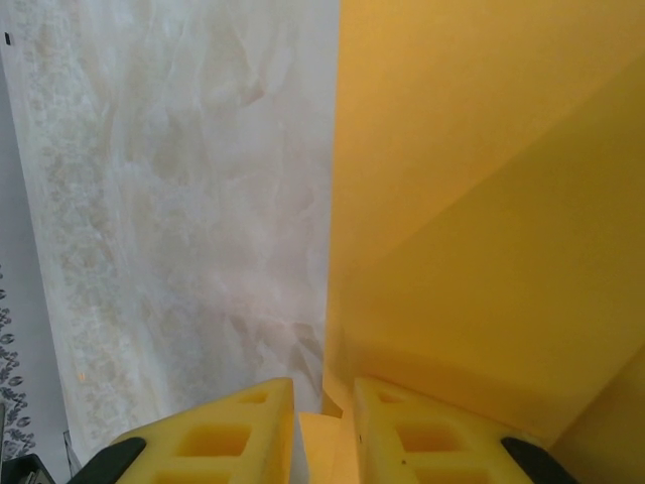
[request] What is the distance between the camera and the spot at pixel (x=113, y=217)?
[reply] 22.3 centimetres or so.
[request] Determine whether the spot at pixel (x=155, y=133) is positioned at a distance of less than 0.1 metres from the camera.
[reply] no
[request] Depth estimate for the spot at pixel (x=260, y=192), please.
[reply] I'd say 11.6 centimetres.
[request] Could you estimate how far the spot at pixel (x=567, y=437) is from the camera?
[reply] Maybe 6.3 centimetres.
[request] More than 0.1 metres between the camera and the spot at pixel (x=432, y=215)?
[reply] no
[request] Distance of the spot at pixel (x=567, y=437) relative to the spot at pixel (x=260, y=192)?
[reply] Around 9.1 centimetres.
